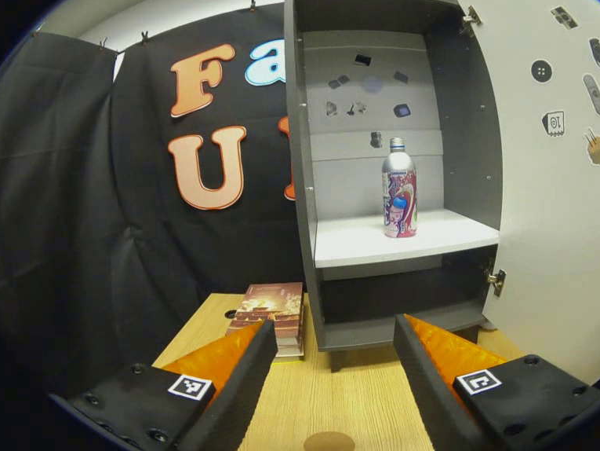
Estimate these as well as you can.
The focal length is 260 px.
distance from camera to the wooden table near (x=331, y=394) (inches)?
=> 17.1 in
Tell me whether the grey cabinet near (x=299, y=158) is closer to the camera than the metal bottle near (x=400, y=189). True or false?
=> True
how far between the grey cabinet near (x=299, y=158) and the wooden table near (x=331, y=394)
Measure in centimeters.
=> 53.7 cm
